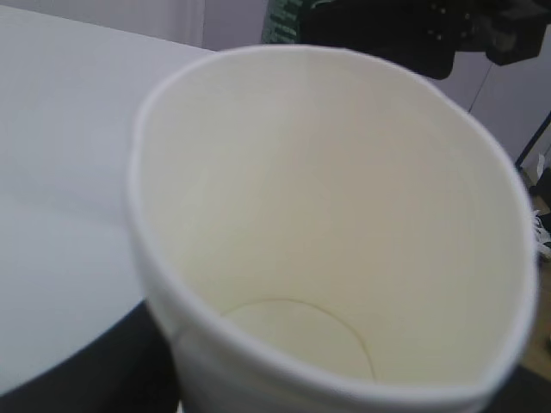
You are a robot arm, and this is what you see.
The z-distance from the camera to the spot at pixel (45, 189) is 27.6 cm.
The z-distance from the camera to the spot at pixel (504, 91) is 154.7 cm.
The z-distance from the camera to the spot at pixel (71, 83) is 40.4 cm.
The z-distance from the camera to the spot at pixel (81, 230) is 25.2 cm.
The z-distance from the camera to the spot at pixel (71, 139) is 32.8 cm.
